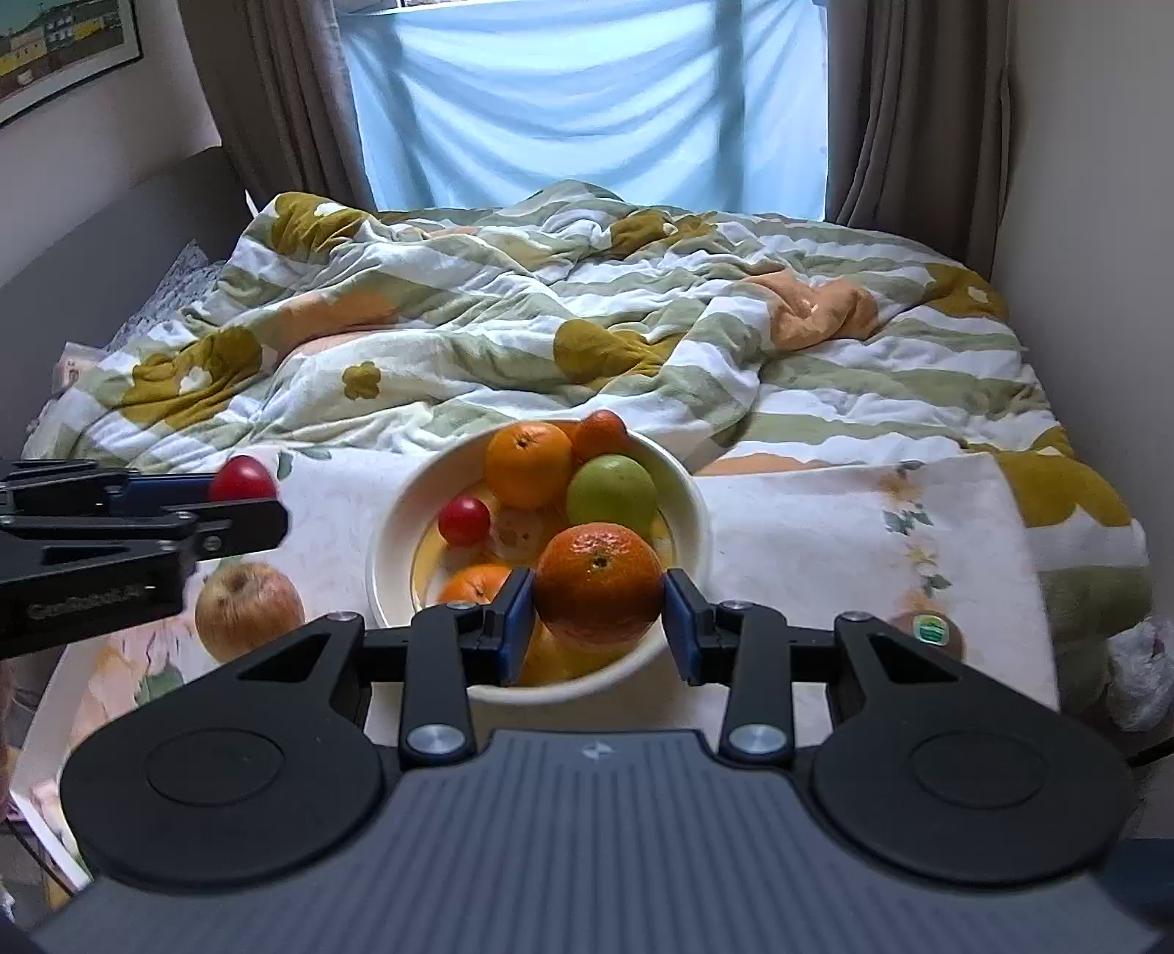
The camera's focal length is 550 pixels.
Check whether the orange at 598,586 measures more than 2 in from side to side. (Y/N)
N
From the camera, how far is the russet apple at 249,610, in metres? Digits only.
0.250
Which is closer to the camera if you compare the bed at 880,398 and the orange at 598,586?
orange
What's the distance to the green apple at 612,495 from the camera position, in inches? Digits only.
11.7
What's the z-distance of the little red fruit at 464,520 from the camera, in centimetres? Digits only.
32.2
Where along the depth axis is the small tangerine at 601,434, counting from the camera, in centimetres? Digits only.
33.1
